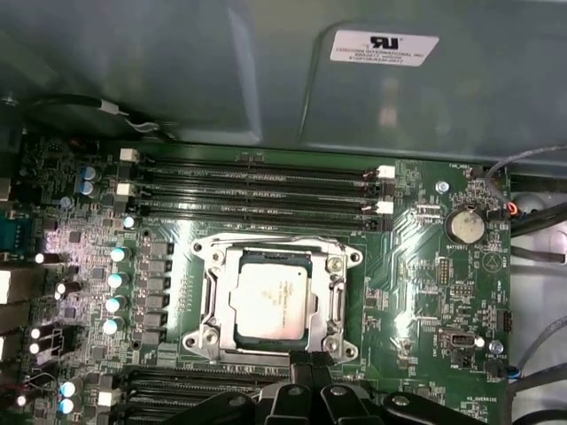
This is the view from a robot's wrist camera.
From the viewpoint of this photo, the cpu cover at column 335, row 297 is 20 centimeters away.
The round coin battery at column 465, row 226 measures 2 centimeters across.
